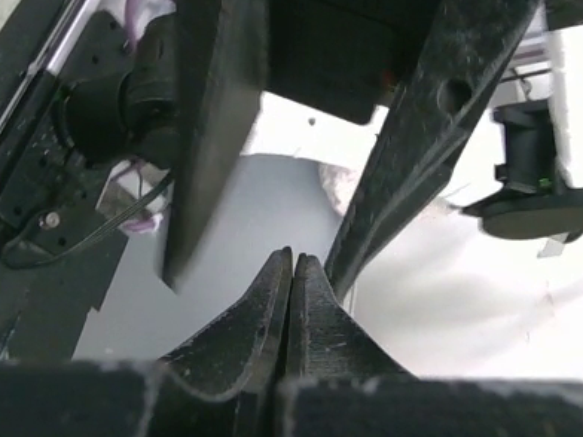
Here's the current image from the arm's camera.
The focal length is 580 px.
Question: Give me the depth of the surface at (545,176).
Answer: 39.7 cm

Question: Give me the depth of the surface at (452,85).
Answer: 13.5 cm

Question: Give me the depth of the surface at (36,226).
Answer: 39.6 cm

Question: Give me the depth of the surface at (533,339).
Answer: 157.3 cm

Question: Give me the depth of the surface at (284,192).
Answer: 72.7 cm

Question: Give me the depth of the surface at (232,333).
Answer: 9.3 cm

